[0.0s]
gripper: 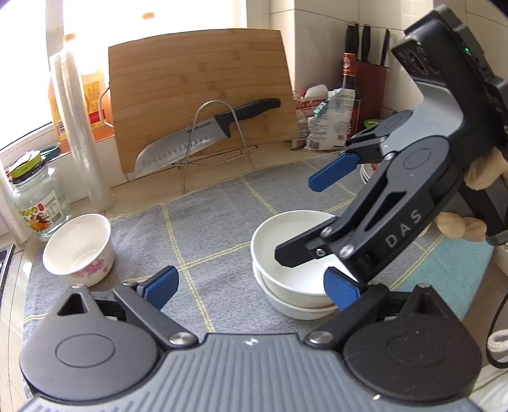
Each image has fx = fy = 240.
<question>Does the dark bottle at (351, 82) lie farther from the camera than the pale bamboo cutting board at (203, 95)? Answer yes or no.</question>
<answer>yes</answer>
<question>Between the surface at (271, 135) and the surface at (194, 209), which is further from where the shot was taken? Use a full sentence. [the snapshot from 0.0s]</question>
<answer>Between the surface at (271, 135) and the surface at (194, 209), the one that lies farther from the camera is the surface at (271, 135).</answer>
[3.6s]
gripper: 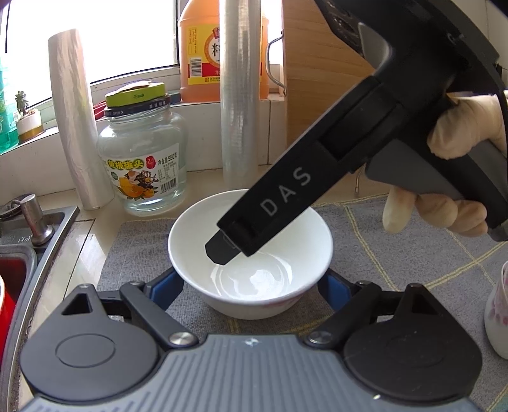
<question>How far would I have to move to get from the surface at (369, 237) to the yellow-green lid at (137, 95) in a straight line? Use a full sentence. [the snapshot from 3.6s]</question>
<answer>The 3D distance between the surface at (369, 237) and the yellow-green lid at (137, 95) comes to 291mm.</answer>
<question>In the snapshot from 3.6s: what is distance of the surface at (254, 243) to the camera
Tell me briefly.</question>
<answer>The surface at (254, 243) is at a depth of 84mm.</answer>
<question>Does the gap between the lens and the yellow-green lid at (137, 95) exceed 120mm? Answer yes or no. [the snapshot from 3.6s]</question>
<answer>yes</answer>
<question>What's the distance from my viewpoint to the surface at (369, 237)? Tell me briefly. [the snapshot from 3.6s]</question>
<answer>Measured from the camera, the surface at (369, 237) is 238mm away.</answer>
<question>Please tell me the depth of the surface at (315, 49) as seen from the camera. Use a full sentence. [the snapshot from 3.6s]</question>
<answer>The range from the camera to the surface at (315, 49) is 257mm.</answer>
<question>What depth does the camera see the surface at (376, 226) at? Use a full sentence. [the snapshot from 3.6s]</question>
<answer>Relative to the camera, the surface at (376, 226) sits at a depth of 252mm.</answer>
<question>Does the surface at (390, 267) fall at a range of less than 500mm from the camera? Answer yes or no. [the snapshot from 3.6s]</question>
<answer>yes</answer>
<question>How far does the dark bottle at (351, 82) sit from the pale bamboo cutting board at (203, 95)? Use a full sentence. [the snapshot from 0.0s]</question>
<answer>The actual distance between the pale bamboo cutting board at (203, 95) and the dark bottle at (351, 82) is close to 356mm.</answer>
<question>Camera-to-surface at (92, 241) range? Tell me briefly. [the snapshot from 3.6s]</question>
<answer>The surface at (92, 241) lies at roughly 229mm from the camera.</answer>
